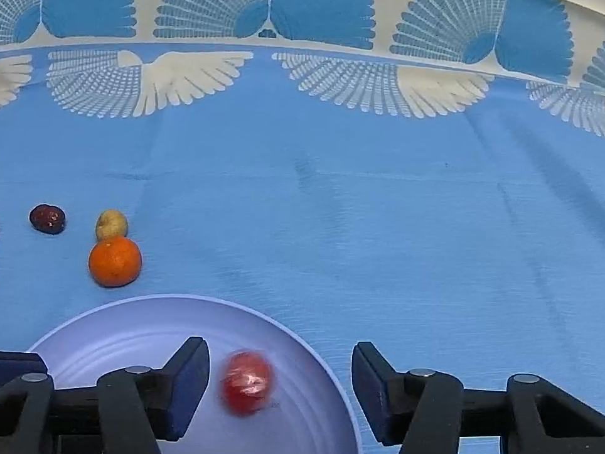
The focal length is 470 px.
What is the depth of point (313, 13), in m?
0.53
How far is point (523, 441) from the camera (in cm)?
6.4
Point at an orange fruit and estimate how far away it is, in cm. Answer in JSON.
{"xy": [115, 259], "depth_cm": 30.1}
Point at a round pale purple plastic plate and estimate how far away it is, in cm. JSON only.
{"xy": [304, 432], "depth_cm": 22.5}
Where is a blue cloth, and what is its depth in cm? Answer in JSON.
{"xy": [485, 242], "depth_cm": 33.5}
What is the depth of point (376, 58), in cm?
55.0
